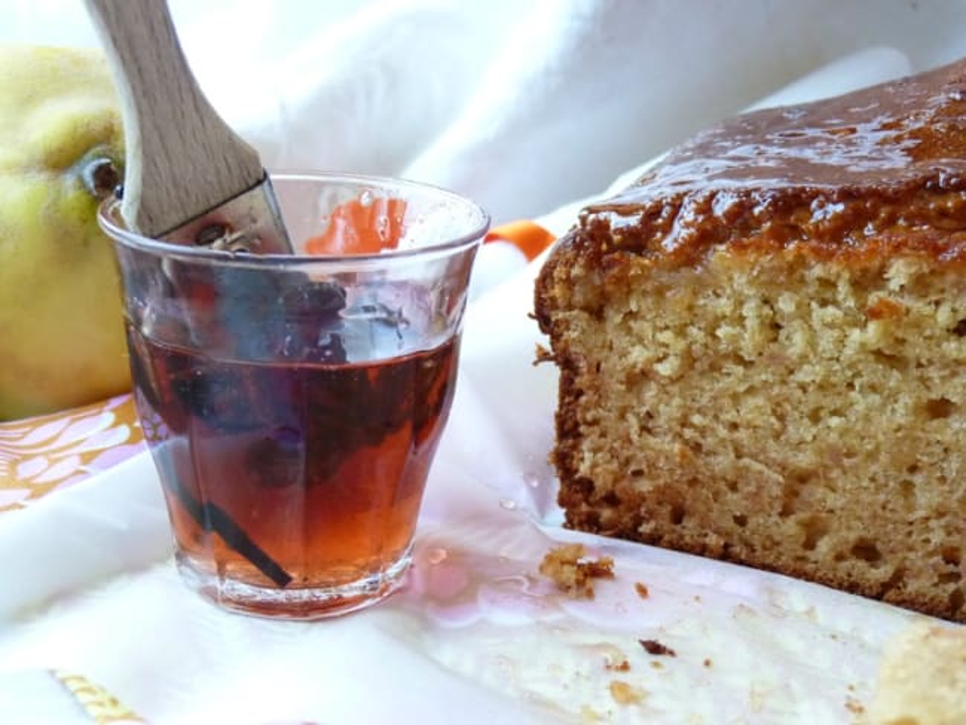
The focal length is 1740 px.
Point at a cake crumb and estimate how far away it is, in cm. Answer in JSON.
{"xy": [575, 569], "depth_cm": 33.8}
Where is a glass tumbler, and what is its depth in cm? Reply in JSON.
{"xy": [300, 388], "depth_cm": 31.0}
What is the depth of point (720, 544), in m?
0.36
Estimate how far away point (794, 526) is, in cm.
35.9
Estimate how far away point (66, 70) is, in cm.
44.6
